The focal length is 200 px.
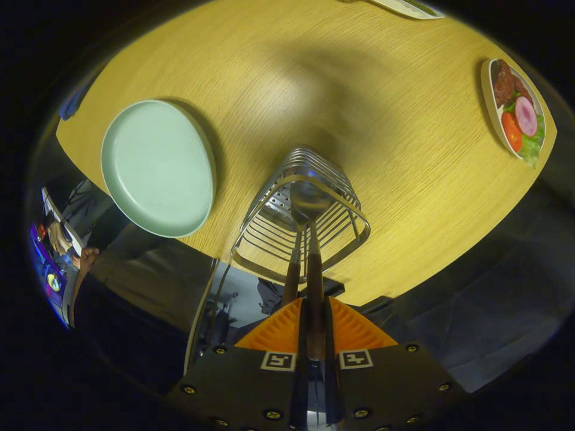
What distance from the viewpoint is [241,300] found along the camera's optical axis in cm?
167.4

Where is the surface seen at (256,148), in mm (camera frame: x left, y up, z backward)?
(34, 79, -192)

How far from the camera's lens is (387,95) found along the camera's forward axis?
138 millimetres

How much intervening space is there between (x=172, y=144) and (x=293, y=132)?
0.14m

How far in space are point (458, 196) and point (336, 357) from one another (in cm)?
27.2

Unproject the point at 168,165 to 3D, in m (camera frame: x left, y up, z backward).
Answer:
(0.150, 0.071, -0.205)

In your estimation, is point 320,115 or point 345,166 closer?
point 320,115

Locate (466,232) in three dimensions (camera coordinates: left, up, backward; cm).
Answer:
(-30.3, -3.0, -23.1)

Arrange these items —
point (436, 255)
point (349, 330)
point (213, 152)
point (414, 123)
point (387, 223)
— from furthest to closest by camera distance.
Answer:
point (436, 255), point (387, 223), point (213, 152), point (414, 123), point (349, 330)

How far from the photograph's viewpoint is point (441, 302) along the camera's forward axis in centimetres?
41.8

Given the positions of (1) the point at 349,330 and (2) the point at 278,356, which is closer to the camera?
(2) the point at 278,356

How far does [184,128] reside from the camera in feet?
0.57

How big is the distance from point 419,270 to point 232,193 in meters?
0.36

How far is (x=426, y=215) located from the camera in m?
0.22

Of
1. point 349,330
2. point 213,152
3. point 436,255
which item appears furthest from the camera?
point 436,255

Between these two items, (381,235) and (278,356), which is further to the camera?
(381,235)

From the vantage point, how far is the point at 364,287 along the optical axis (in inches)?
13.40

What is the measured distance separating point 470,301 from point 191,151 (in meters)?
0.79

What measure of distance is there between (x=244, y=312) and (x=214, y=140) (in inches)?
81.62

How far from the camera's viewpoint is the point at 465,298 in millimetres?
364

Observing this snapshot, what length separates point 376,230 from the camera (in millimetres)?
244

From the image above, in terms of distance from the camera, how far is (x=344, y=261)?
0.950 ft

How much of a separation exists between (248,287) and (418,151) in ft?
5.40
